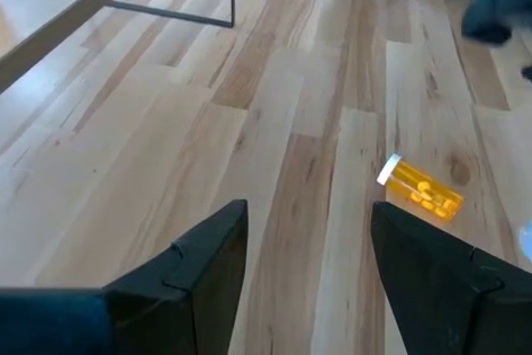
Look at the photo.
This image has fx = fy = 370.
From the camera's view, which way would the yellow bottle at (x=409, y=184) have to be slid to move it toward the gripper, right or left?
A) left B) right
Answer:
A
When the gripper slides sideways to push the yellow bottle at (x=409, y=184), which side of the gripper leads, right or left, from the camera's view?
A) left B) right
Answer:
B
